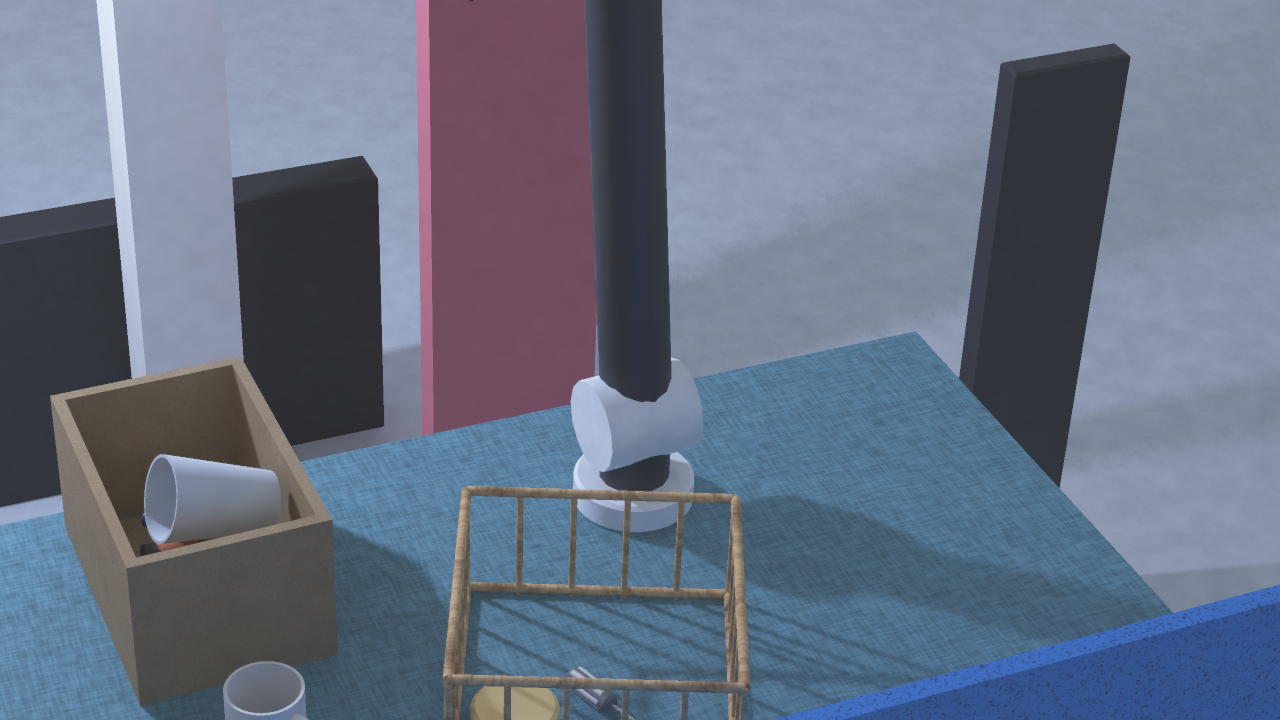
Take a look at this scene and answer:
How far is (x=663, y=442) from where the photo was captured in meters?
2.62

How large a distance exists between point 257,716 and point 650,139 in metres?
0.68

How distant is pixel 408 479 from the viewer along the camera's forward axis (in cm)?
271.8

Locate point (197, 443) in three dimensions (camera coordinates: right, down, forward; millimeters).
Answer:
(-467, 88, 2624)

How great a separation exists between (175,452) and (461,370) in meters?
1.12

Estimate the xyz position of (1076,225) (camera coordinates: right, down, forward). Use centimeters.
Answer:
(61.6, -19.0, 351.1)

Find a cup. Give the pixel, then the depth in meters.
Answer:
[207, 499], 2.397 meters

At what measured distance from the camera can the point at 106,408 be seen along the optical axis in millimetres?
2553

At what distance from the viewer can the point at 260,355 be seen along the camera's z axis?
159.49 inches

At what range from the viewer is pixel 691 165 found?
16.469 ft

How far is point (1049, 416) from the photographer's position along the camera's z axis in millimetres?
3698

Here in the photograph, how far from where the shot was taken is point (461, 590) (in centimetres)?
235.8

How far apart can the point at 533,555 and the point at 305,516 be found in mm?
292

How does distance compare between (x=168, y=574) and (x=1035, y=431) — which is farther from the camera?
(x=1035, y=431)

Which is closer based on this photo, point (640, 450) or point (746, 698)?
point (746, 698)

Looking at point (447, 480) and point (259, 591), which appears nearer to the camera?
point (259, 591)

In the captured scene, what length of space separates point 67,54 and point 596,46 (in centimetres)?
313.9

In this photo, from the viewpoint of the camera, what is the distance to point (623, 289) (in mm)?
2537
